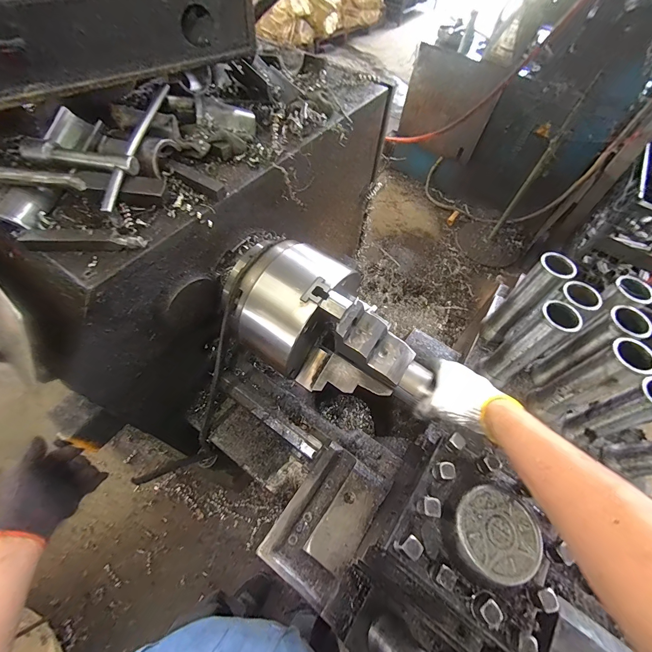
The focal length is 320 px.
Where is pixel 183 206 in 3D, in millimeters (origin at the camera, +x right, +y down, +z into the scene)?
(-185, -156, 419)

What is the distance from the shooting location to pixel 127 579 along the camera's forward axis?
1.107 meters

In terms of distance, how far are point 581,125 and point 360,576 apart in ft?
6.888

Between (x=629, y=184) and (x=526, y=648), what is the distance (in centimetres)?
193.1

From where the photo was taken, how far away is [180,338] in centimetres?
51.8

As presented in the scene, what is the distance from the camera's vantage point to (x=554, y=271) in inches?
18.87

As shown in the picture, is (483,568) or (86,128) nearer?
(483,568)

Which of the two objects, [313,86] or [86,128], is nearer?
[86,128]

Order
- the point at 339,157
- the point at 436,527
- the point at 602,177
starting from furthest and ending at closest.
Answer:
the point at 602,177 → the point at 339,157 → the point at 436,527

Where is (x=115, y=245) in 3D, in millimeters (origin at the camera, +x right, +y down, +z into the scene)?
(-248, -95, 381)

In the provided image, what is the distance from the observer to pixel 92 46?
1.236ft

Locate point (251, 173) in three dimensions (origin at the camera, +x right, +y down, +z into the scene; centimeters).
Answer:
(-11.2, -22.8, 48.2)

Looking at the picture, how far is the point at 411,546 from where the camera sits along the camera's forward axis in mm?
307

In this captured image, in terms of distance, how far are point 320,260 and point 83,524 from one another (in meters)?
1.361

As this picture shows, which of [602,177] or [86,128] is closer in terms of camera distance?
[86,128]

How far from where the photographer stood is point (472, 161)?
2.010 metres

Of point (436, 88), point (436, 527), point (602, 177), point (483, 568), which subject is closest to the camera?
point (483, 568)

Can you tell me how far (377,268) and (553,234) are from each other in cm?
108.5

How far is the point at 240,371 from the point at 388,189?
6.530 ft

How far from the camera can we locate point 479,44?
5.709 ft

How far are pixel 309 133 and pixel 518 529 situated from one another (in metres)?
0.608

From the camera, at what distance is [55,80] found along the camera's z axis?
37.6 centimetres

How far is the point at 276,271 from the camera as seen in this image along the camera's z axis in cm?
46.2
